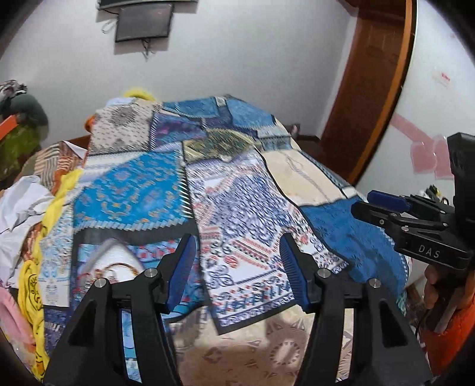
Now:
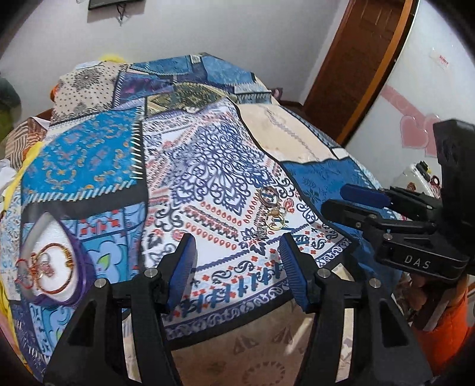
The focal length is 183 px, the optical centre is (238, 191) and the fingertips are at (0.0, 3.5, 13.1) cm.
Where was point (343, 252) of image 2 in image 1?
[342, 271]
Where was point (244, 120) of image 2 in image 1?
[269, 170]
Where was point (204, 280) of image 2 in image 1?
[246, 288]
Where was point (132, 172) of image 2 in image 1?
[182, 211]
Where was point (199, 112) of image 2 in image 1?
[232, 162]
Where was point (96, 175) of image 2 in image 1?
[150, 211]
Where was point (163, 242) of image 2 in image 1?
[218, 264]
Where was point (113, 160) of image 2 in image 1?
[165, 200]
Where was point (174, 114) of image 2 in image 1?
[211, 162]
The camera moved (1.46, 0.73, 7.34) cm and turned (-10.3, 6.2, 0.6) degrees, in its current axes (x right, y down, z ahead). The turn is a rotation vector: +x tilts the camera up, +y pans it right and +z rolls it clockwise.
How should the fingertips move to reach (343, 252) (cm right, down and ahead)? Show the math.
Same point in image 1: (342, 271)
Lens distortion: too large to triangulate
Estimated depth: about 13.3 cm
Right of the camera: about 9.1 cm
Down from the camera: about 5.3 cm
Offset = (right, down, depth) - fingertips = (9.1, 5.3, 13.3) - (0.0, 3.5, 13.1) = (9.1, 1.8, 0.2) cm
Between the fingers? no
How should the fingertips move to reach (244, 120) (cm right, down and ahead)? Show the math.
Same point in image 1: (269, 170)
Lens distortion: too large to triangulate
Estimated depth: about 28.2 cm
Right of the camera: about 1.0 cm
Down from the camera: about -11.5 cm
Offset = (right, down, depth) - fingertips = (1.0, -11.5, 28.2) - (0.0, 3.5, 13.1) = (1.0, -15.0, 15.1) cm
Between the fingers? no
